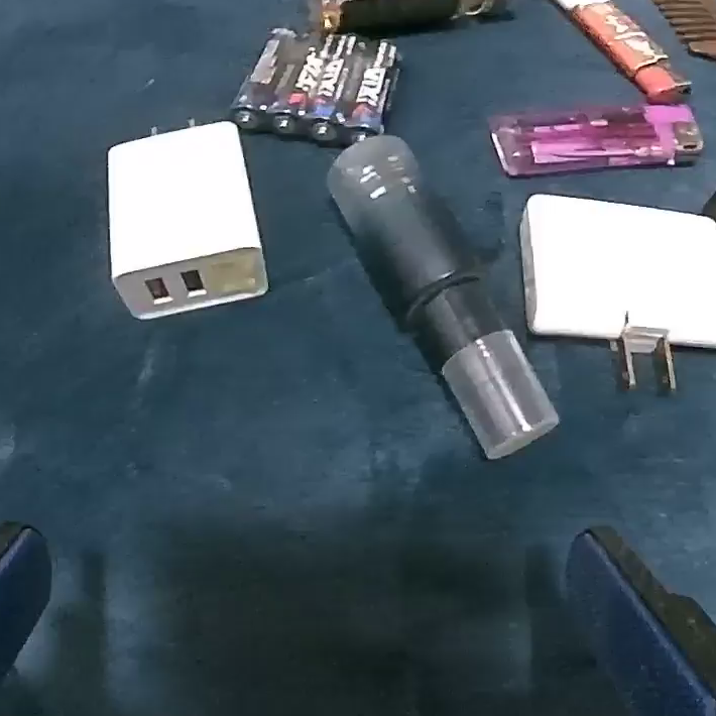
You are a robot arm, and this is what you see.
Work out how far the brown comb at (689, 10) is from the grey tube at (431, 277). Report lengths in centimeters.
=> Just about 21.8 centimeters.
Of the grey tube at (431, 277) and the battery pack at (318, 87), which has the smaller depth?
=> The grey tube.
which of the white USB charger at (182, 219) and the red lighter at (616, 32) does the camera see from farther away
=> It would be the red lighter.
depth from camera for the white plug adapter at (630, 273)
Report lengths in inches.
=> Roughly 6.1 inches.
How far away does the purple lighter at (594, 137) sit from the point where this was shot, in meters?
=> Maybe 0.184 meters.
